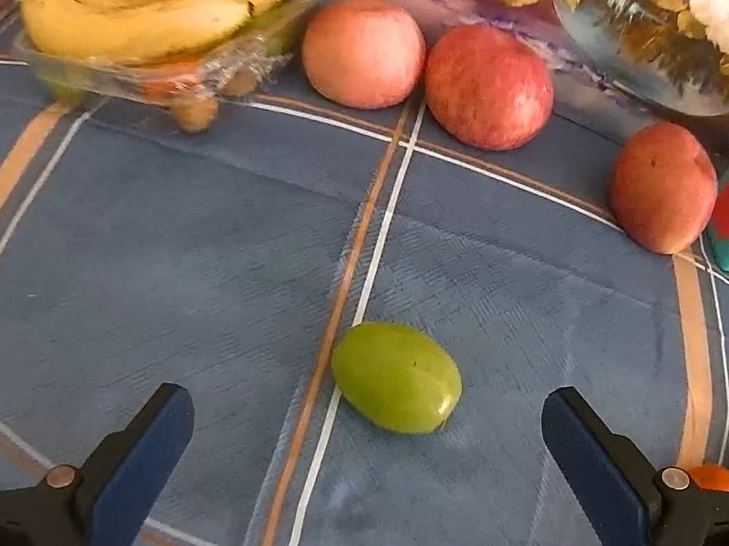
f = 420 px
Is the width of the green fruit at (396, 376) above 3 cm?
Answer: Yes.
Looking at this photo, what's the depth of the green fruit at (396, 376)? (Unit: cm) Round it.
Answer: 14
